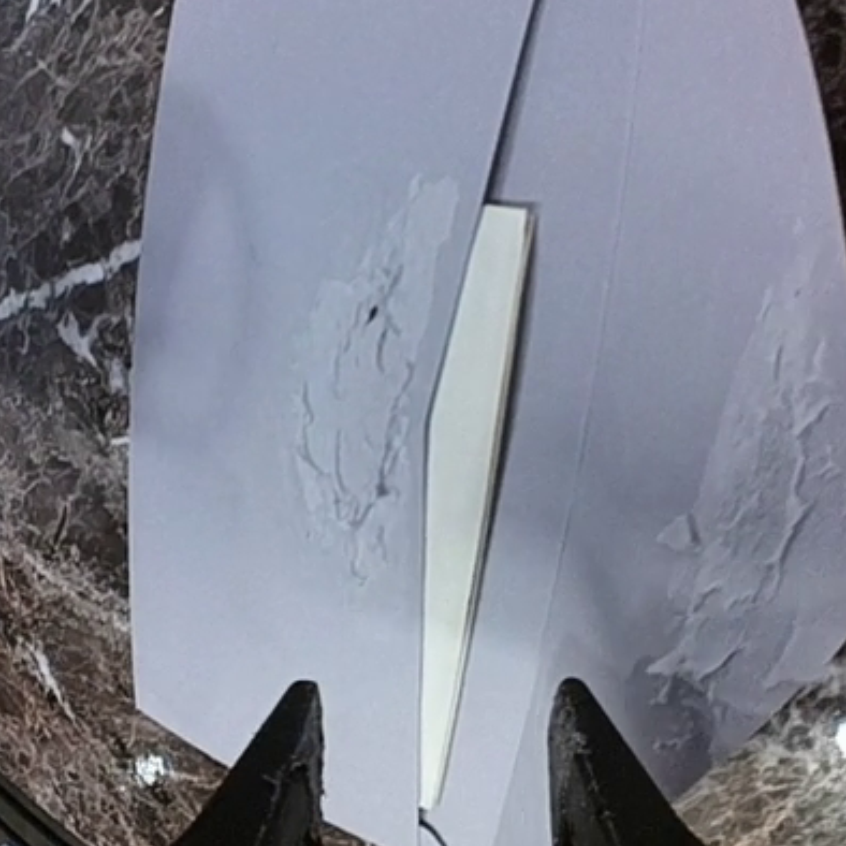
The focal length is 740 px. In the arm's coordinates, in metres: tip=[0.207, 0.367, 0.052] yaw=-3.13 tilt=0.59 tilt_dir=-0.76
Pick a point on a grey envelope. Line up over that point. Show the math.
Grey envelope: pixel (679, 552)
Where the gripper would land: (530, 610)
Gap right in the image ~ 0.026 m
Gap up in the image ~ 0.015 m
Image right, in the arm's axes = (cos(yaw), sin(yaw)) = (cos(-3.13), sin(-3.13)) = (-1.000, -0.012)
Image up, in the arm's axes = (-sin(yaw), cos(yaw)) = (0.012, -1.000)
Move = gap right * image right + gap up * image up = 0.026 * (-1.000, -0.012) + 0.015 * (0.012, -1.000) = (-0.026, -0.015) m
Goal = tip + move = (0.207, 0.367) + (-0.026, -0.015) = (0.181, 0.352) m
Length of the move = sqrt((-0.026)**2 + (-0.015)**2) = 0.030 m
Already lined up (within 0.02 m)? 0.030 >= 0.02, so no
